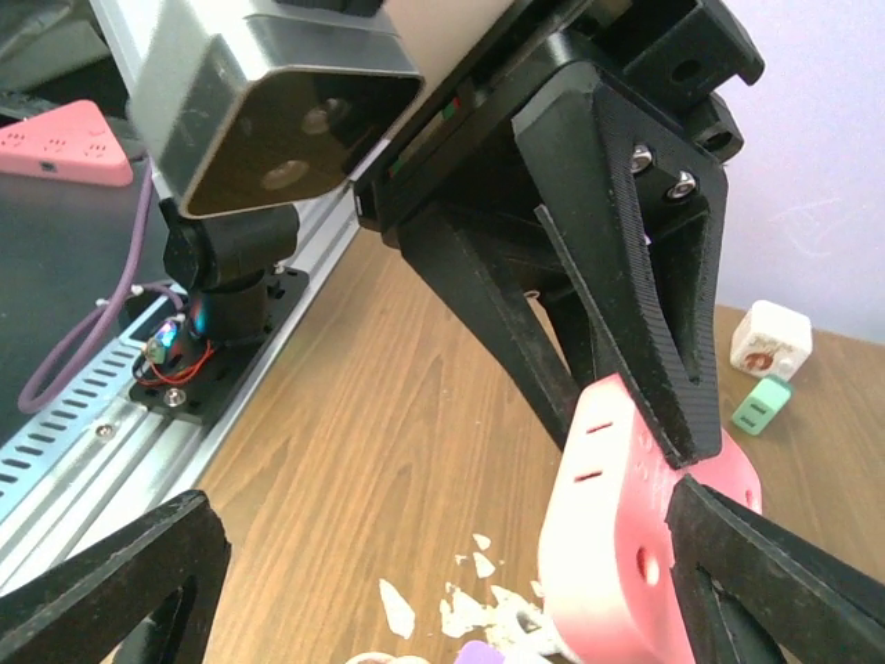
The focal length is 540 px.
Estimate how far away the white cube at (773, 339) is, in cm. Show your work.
Actual span ≈ 7.6 cm
Opposite edges: (758, 377), (786, 308)
Span in pixels = √((786 − 758)² + (377 − 308)²) = 74 px
Distance from the camera = focal length × actual span / span in pixels = 540 × 7.6 / 74 = 55.5 cm
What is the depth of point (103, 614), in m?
0.065
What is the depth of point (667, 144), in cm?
12.3
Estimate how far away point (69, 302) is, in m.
0.472
